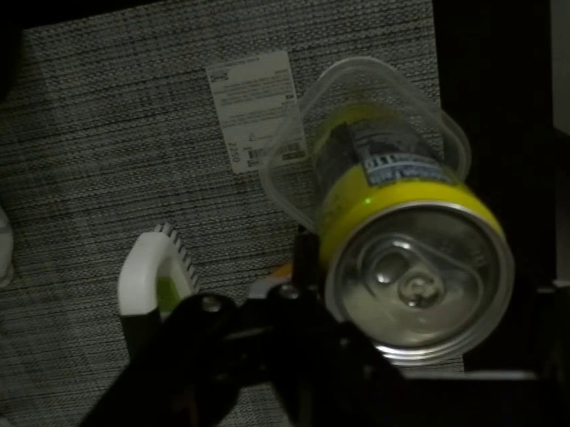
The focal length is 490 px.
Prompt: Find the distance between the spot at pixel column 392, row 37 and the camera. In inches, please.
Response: 10.2 inches

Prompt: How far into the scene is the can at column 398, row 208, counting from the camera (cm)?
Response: 13.7 centimetres

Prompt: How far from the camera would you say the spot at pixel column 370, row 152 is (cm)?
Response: 17.1 centimetres

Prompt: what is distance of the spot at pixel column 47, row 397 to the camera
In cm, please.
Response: 37.1 centimetres

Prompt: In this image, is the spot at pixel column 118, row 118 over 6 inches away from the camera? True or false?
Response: true

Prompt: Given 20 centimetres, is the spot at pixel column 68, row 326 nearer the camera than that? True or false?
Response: false

